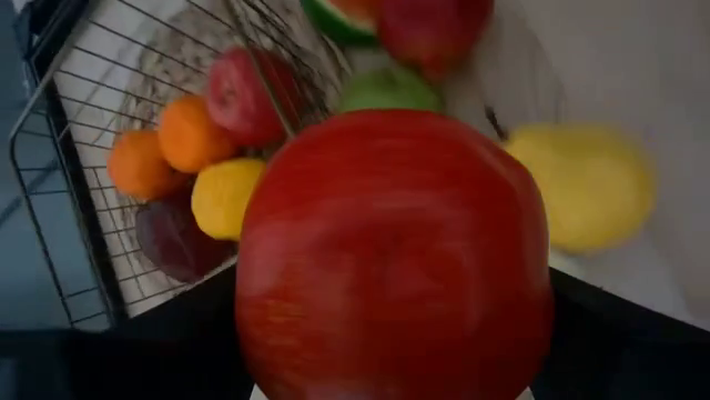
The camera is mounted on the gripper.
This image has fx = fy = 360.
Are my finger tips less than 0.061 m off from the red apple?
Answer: Yes.
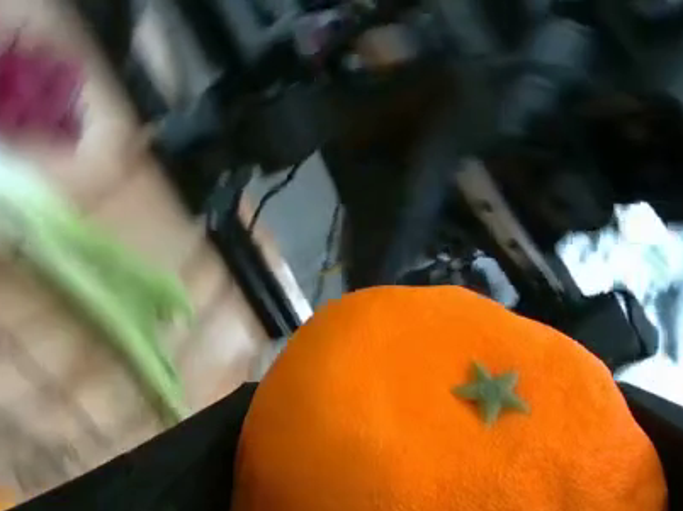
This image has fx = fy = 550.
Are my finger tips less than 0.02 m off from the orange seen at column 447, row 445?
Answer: No.
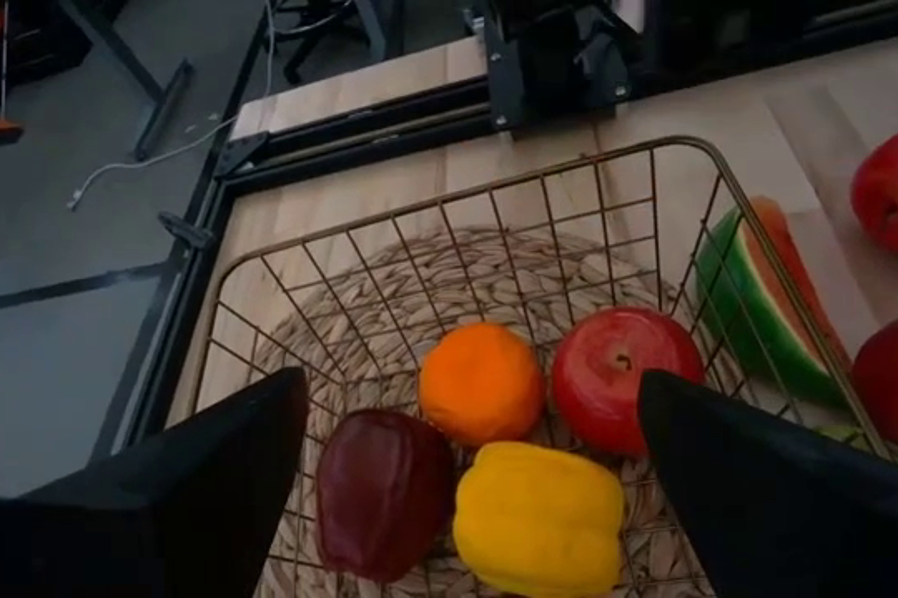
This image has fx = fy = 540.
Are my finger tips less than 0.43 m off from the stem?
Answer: Yes.
